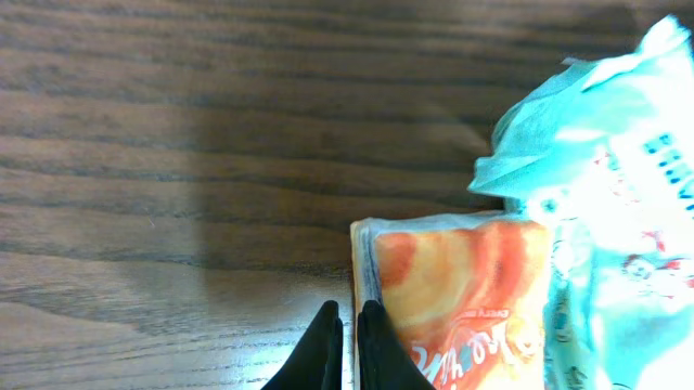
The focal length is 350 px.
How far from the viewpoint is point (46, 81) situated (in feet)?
0.319

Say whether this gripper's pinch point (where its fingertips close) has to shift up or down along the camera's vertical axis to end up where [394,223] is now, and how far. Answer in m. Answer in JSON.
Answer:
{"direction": "up", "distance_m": 0.025}

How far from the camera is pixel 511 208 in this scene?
0.103 m

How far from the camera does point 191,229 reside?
0.106 meters

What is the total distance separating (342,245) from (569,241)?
0.209 feet

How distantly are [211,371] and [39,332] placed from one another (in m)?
0.051

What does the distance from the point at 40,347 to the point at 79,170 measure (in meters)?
0.054

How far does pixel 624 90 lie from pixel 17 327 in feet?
0.575

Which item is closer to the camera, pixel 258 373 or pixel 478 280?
pixel 478 280

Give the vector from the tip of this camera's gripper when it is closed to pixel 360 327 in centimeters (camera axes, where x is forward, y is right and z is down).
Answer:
(-1.1, 0.3, -0.2)

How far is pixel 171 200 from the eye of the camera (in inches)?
4.11

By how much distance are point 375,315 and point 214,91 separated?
3.03 inches

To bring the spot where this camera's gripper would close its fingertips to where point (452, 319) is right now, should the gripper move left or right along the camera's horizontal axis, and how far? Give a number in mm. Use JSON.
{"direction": "right", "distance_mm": 25}

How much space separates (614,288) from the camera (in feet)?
0.288

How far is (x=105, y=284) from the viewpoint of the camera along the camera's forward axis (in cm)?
10.4

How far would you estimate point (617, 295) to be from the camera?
0.088 meters

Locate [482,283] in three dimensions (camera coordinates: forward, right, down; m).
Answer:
(0.084, 0.031, 0.021)

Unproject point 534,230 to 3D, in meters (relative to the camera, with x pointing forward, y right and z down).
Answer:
(0.086, 0.045, 0.009)

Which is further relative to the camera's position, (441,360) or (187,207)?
(187,207)

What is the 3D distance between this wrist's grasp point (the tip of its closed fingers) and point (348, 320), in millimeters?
20

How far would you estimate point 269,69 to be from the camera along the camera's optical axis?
0.341ft

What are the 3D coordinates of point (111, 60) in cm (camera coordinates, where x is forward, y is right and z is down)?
(9.8, -6.8, -3.8)

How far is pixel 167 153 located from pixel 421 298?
0.268ft

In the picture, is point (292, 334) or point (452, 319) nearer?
point (452, 319)

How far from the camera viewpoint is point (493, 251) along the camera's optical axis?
8.5 centimetres
